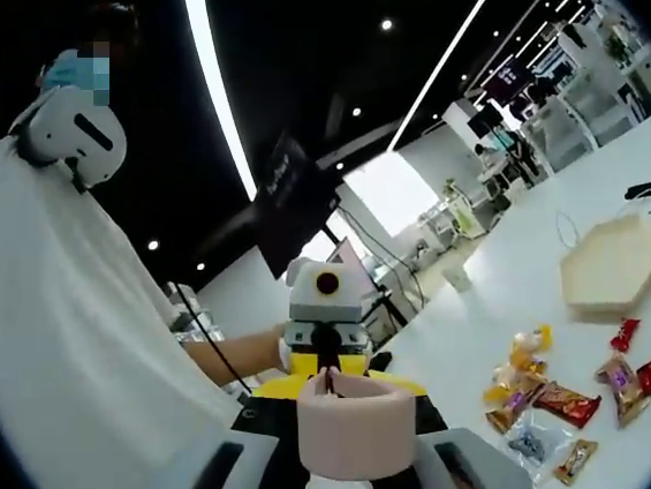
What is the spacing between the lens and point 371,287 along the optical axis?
0.85m

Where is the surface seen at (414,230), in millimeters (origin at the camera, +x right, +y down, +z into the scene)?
(1870, -320, 4922)

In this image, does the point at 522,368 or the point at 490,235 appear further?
the point at 490,235

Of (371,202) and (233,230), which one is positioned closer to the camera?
(233,230)

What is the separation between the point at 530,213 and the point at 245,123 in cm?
289.5

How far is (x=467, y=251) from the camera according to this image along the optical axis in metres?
3.29

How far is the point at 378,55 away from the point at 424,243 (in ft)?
12.09

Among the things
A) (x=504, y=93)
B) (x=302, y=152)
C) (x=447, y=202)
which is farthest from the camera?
(x=447, y=202)

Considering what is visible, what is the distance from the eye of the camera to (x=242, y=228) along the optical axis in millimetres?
4211

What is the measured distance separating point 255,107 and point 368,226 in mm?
3308

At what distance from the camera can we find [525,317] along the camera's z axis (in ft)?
0.93

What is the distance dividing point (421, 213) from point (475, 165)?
226.8 cm

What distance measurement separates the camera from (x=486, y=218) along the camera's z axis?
3176mm

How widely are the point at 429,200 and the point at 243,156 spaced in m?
4.13

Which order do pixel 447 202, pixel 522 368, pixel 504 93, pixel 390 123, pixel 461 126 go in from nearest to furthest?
1. pixel 522 368
2. pixel 504 93
3. pixel 447 202
4. pixel 390 123
5. pixel 461 126

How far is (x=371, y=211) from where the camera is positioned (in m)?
5.05

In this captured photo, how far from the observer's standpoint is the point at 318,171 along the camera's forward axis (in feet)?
2.35

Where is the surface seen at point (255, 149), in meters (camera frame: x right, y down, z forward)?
(-0.970, -1.309, 3.075)

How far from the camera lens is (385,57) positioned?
263.5cm

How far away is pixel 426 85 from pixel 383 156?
2.18 m

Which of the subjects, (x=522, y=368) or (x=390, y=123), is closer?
(x=522, y=368)

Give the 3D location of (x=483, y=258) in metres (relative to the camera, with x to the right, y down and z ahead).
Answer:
(0.498, 0.039, 0.656)

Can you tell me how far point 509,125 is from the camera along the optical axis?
9.299 ft
